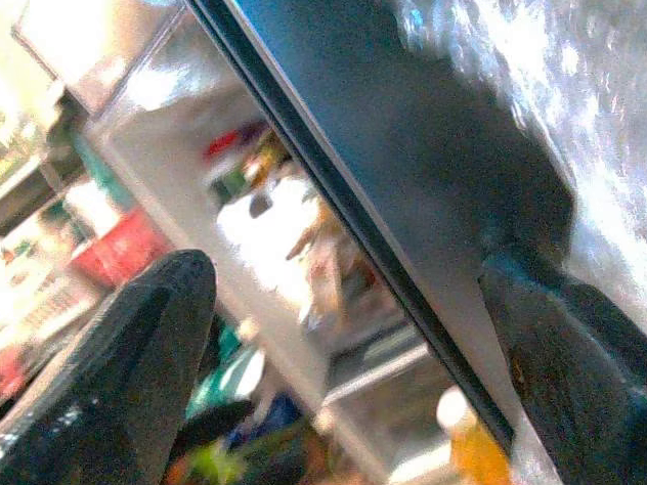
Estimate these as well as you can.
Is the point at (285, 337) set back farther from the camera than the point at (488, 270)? Yep.
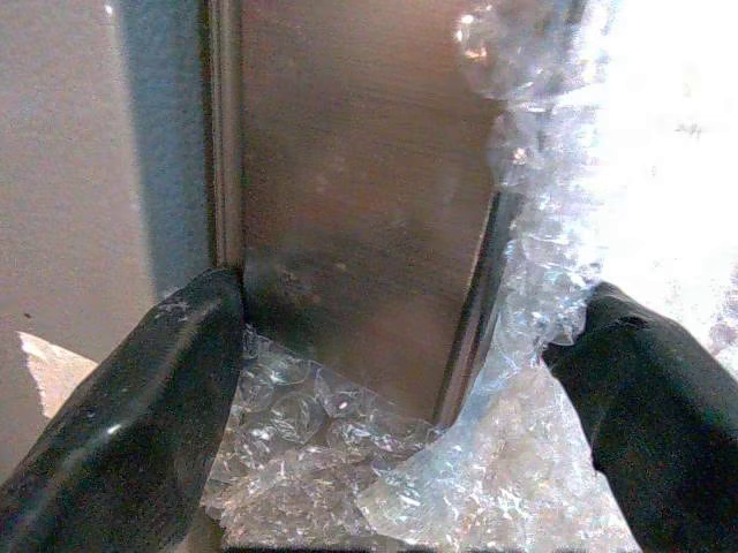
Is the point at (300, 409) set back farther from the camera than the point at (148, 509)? Yep.
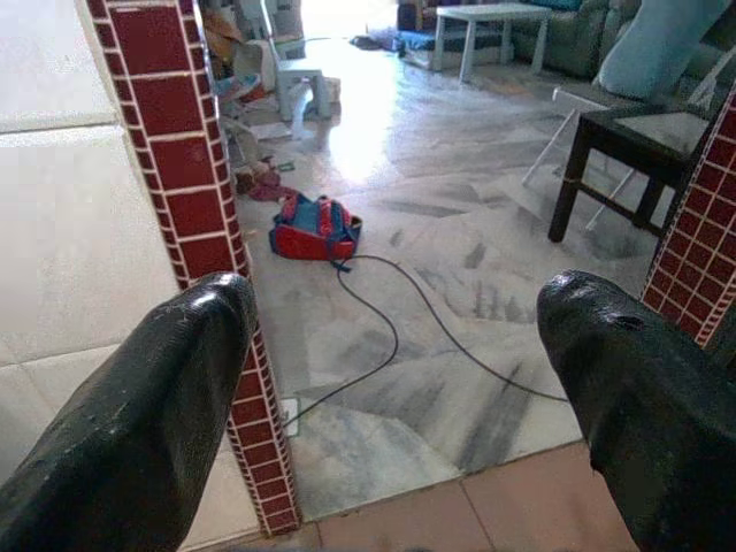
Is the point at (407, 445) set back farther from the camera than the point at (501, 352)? Nope.
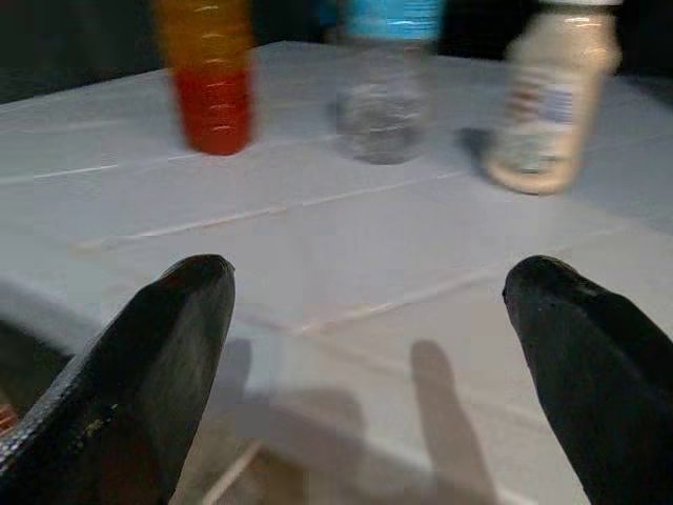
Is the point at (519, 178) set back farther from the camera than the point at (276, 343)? Yep.
